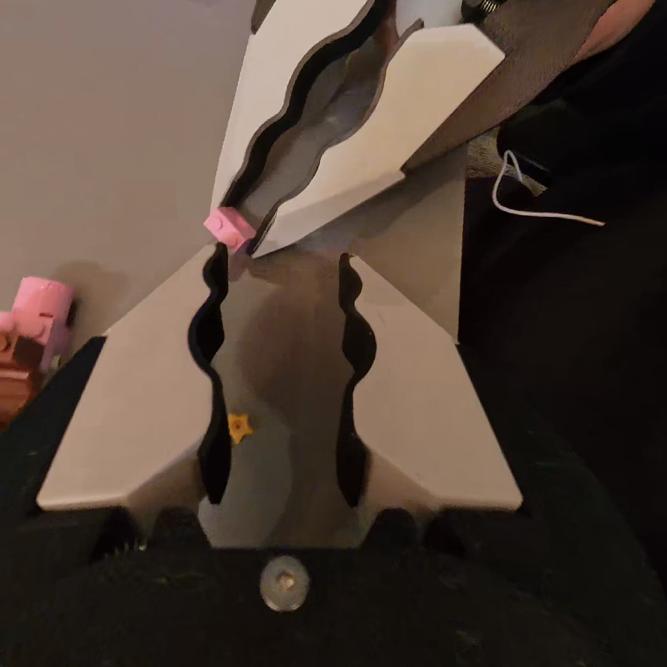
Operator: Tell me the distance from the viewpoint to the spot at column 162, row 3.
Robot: 0.174 meters.
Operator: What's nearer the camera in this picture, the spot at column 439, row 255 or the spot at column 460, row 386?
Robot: The spot at column 460, row 386.
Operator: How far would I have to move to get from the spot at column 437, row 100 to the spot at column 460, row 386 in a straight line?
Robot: 0.086 meters.
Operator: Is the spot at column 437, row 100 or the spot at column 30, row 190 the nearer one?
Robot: The spot at column 437, row 100.
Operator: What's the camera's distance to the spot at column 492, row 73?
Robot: 0.116 meters.
